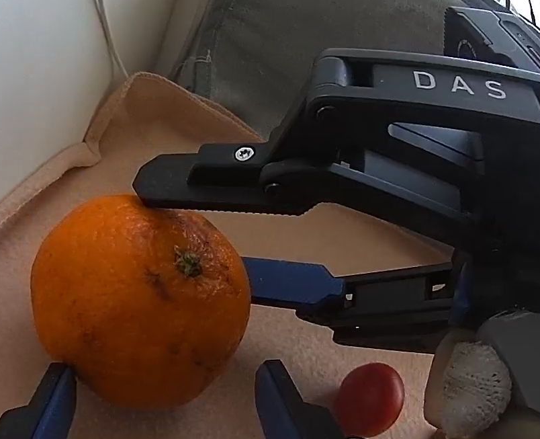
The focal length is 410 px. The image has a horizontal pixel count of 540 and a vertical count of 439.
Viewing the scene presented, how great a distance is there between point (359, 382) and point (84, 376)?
115 mm

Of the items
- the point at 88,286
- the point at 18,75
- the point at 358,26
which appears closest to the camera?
the point at 88,286

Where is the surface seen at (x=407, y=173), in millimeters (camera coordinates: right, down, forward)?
(33, -11, 96)

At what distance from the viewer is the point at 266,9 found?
26.4 centimetres

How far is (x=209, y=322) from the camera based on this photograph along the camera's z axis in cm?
11.5

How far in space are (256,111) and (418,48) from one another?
130mm

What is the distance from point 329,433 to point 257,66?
25.1cm

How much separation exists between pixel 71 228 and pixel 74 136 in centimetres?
12.3

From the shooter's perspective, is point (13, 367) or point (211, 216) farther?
point (211, 216)

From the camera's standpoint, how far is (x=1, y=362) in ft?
0.379

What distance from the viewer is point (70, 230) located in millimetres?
113

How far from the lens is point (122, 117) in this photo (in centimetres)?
23.9

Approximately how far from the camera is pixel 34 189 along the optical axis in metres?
0.174

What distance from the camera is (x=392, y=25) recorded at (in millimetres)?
258

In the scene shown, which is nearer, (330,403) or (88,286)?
(88,286)

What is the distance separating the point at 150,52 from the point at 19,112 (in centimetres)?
14.3

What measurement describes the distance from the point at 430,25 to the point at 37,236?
27.8 cm

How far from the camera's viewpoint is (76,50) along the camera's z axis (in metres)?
0.170

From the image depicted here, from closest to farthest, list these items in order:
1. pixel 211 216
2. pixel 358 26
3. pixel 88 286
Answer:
1. pixel 88 286
2. pixel 211 216
3. pixel 358 26

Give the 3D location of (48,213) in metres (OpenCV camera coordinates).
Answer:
(-0.105, -0.005, 0.178)

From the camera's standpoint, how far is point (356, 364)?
201mm

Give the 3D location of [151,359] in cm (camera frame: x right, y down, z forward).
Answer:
(-3.2, 3.8, 10.5)

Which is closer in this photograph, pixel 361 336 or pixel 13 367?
pixel 13 367
